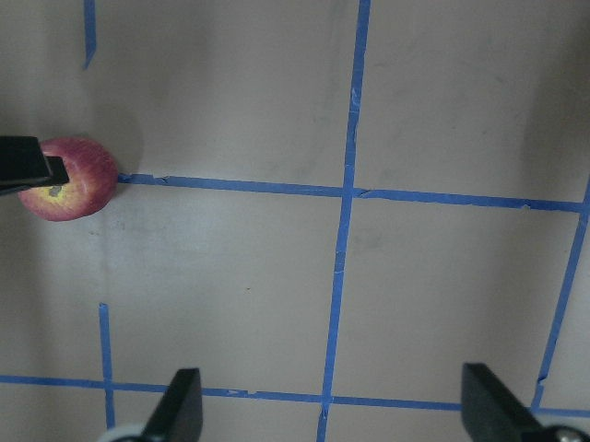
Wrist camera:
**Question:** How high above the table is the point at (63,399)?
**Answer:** Roughly 0 cm

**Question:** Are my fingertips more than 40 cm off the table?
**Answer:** No

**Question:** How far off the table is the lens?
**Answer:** Roughly 41 cm

